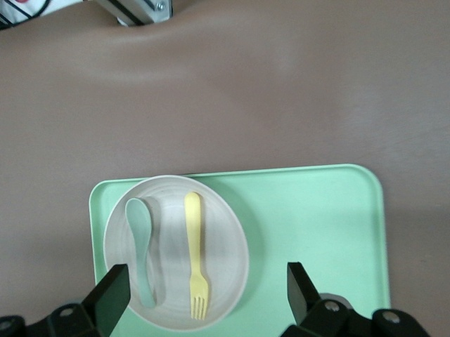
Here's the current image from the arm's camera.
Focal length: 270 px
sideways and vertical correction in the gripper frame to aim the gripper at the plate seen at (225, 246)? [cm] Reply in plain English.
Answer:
It's 1.1 cm to the right and 5.9 cm down.
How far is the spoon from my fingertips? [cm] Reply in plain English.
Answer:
Something like 22.9 cm.
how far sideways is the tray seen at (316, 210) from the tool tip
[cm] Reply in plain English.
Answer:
Probably 11.8 cm to the right.
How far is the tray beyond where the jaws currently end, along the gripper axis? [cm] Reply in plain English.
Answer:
The tray: 15.3 cm.
